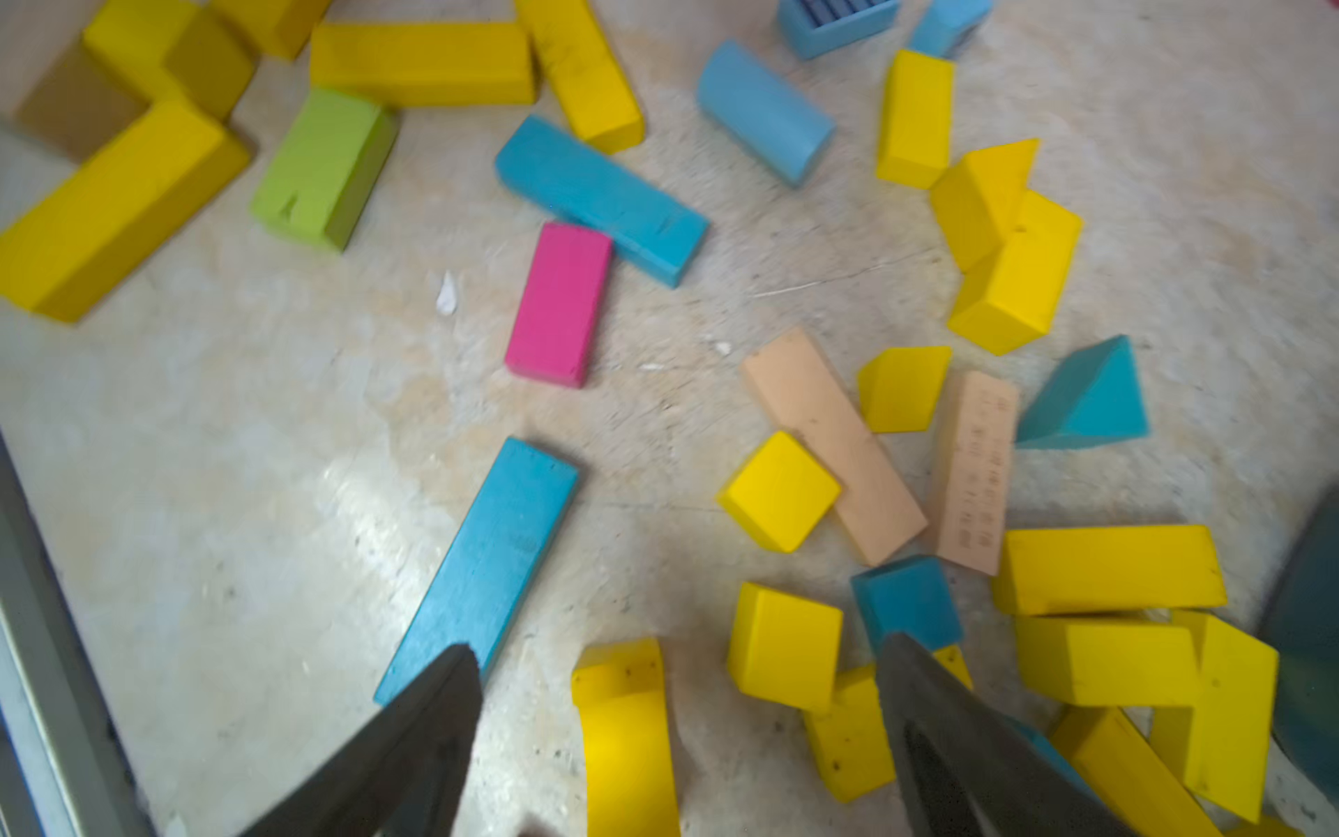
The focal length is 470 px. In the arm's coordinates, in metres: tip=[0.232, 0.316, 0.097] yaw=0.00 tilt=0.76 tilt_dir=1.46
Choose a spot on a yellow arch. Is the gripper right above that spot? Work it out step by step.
Yellow arch: pixel (626, 725)
Going straight down, the gripper lands at: (650, 626)
Offset right in the image ≈ -0.008 m
Offset up in the image ≈ -0.026 m
Image right, in the arm's axes = (cos(yaw), sin(yaw)) = (cos(0.00), sin(0.00)) = (1.000, 0.000)
Image up, in the arm's axes = (-sin(yaw), cos(yaw)) = (0.000, 1.000)
Move = offset right × image right + offset up × image up = -0.008 × (1.000, 0.000) + (-0.026) × (0.000, 1.000) = (-0.008, -0.026) m
Goal = tip + move = (0.232, 0.316) + (-0.008, -0.026) = (0.224, 0.290) m
Distance to move = √((-0.008)² + (-0.026)²) = 0.027 m
Lined up (within 0.02 m)? 0.027 ≥ 0.02, so no
